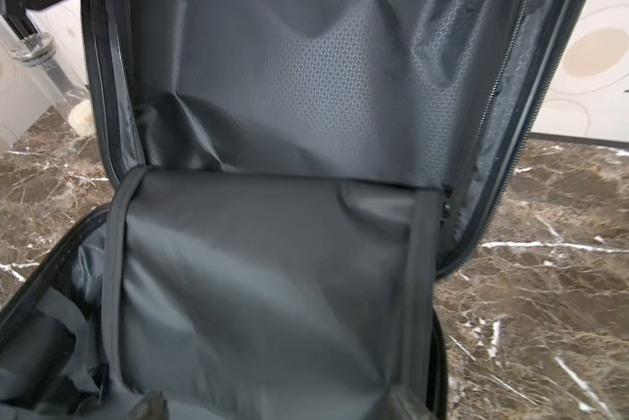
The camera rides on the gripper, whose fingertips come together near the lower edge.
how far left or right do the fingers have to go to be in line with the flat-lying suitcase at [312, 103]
Right 0.024 meters
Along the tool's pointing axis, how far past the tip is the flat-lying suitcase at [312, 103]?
Around 0.173 meters
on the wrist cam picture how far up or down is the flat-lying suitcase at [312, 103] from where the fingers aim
Up 0.067 meters
